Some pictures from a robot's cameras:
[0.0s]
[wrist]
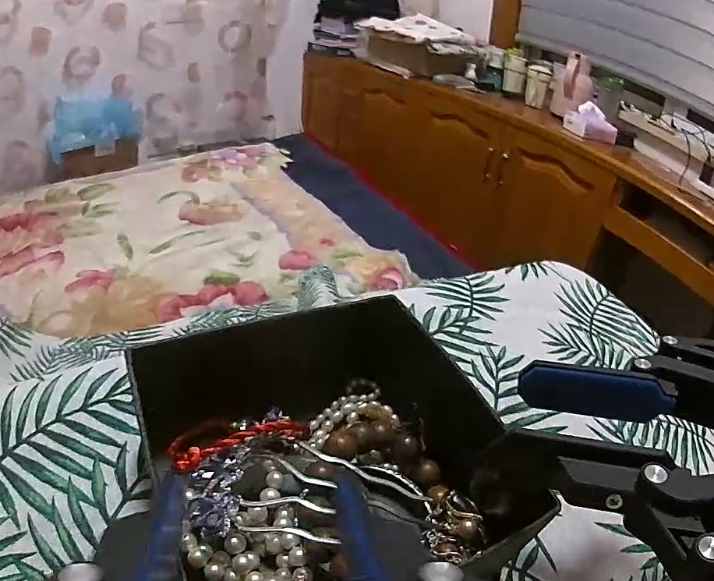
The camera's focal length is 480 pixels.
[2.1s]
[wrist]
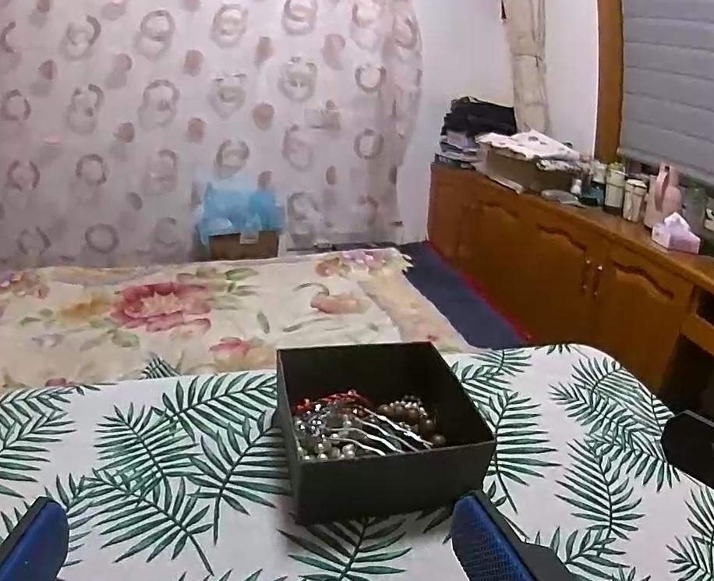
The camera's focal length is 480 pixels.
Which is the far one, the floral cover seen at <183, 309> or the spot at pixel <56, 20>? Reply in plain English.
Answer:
The spot at pixel <56, 20> is further.
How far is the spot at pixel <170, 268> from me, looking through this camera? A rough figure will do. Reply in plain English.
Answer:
Depth: 1.39 m.
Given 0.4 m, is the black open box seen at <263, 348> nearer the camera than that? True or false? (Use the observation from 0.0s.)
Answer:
true
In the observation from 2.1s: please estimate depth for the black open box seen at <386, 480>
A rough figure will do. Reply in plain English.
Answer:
Its depth is about 0.27 m.
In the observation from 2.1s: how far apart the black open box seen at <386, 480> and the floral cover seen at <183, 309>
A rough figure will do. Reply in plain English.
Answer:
It's about 1.02 m.
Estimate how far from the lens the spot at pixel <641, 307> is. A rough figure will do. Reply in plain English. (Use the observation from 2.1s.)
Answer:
Approximately 1.31 m.
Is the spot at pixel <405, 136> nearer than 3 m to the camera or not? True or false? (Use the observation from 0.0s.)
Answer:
true
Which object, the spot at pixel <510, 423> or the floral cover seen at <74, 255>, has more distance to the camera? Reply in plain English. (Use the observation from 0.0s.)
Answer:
The floral cover seen at <74, 255> lies farther out.
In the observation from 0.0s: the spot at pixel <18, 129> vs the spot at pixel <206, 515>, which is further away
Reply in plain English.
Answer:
The spot at pixel <18, 129>, by depth.
